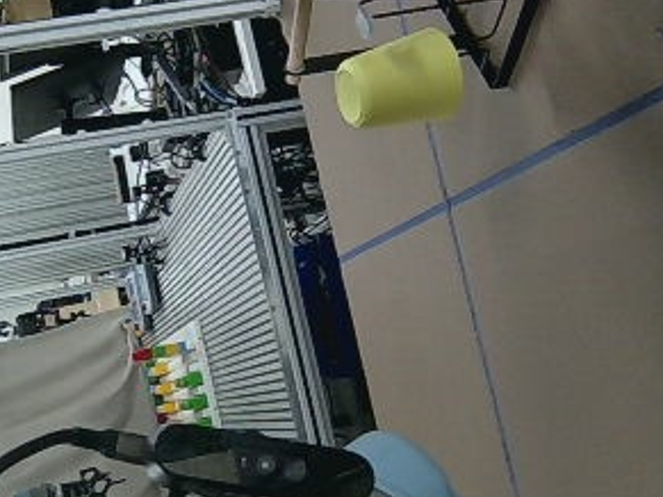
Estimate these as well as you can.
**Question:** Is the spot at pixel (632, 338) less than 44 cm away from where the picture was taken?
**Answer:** No

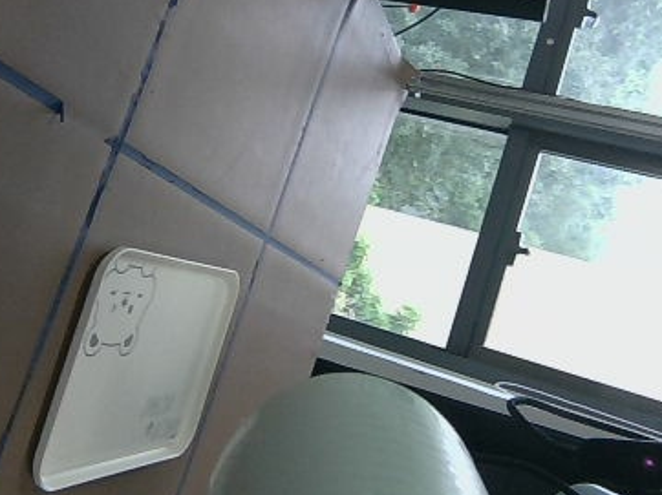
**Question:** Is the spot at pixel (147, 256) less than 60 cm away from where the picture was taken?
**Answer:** No

